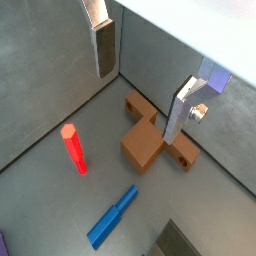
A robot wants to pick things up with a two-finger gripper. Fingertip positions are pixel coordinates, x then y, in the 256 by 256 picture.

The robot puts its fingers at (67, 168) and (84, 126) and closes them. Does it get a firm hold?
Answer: Yes

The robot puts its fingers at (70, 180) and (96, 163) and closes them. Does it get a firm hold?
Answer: No

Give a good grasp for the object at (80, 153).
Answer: [[60, 153], [85, 138]]

